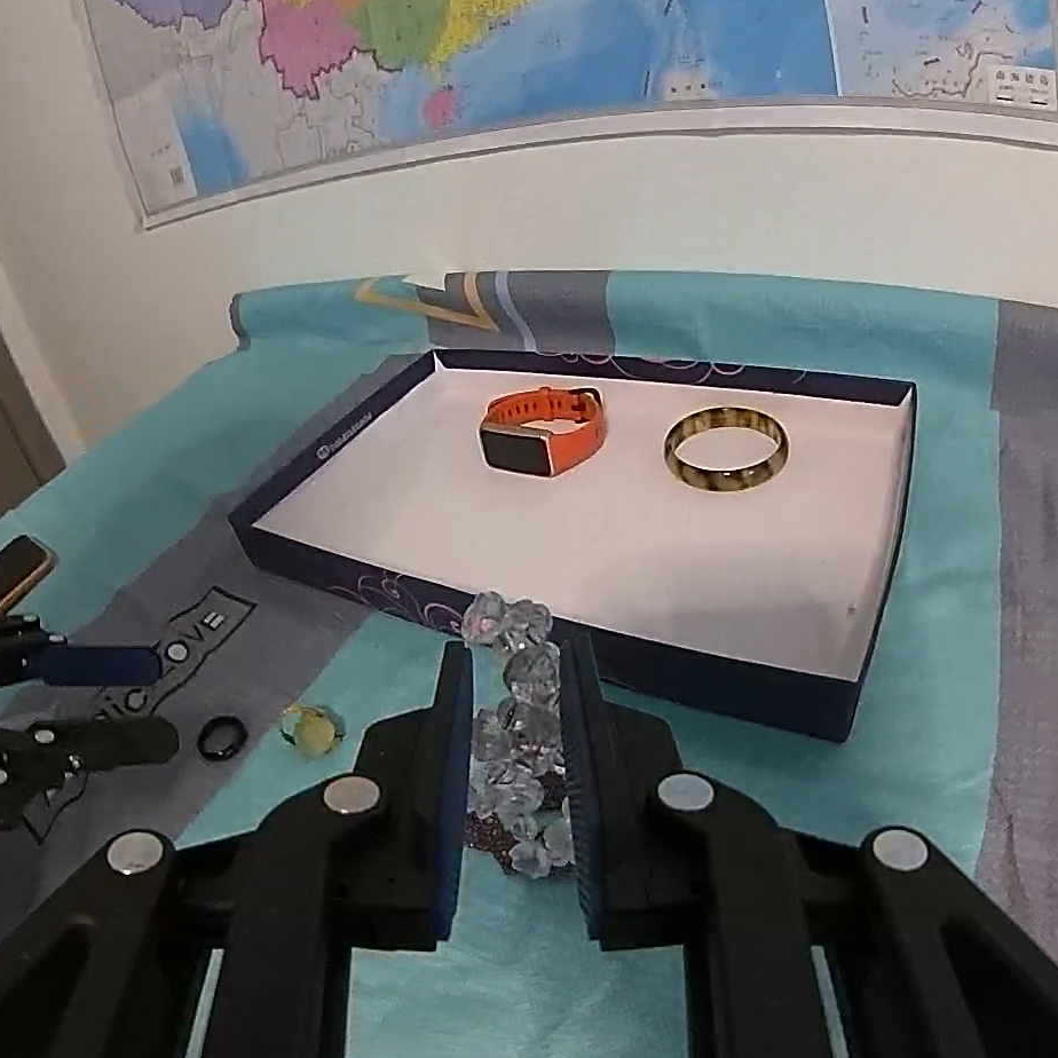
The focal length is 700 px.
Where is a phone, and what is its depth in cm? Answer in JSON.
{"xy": [14, 573], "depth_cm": 39.7}
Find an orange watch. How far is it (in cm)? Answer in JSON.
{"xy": [510, 443], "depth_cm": 35.4}
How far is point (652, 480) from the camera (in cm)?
33.2
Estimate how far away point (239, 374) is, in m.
0.60
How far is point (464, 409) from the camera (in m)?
0.43
